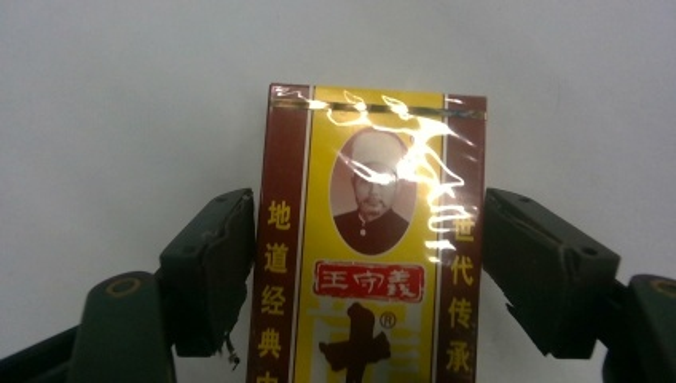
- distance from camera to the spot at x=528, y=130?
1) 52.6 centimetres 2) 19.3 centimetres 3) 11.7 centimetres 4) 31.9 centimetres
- 3
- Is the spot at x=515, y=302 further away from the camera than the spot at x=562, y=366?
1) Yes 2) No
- 2
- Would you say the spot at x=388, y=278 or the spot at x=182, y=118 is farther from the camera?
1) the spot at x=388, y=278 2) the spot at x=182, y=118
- 2
